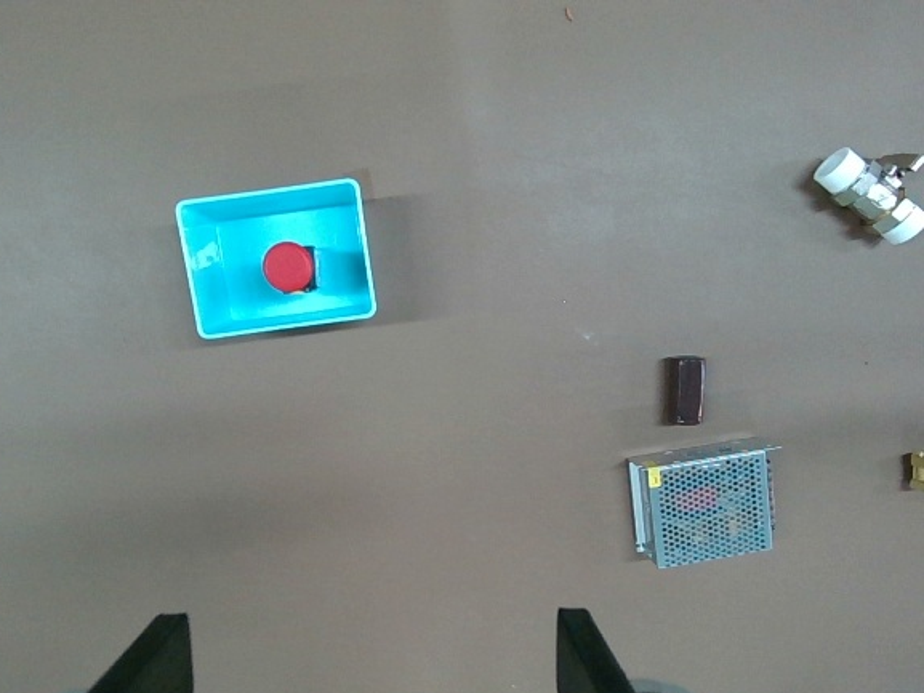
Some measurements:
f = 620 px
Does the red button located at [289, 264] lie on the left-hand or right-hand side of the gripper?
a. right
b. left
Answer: b
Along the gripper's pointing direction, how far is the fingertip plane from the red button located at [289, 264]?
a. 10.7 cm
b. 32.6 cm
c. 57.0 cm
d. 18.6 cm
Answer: b
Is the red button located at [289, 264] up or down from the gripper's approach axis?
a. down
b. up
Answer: b
